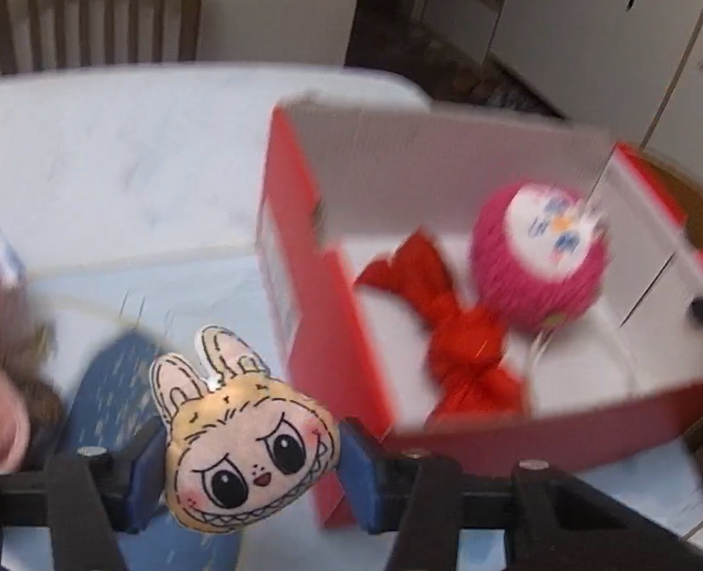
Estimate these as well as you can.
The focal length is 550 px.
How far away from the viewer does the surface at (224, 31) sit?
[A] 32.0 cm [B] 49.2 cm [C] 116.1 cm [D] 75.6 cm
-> [C]
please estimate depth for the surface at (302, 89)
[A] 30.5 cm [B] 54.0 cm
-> [B]
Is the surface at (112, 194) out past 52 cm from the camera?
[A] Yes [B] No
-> [B]
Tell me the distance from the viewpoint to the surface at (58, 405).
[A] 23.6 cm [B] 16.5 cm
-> [A]
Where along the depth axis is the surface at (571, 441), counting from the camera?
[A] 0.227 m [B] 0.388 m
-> [A]
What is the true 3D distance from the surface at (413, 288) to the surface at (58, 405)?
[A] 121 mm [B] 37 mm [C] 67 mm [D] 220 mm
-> [D]
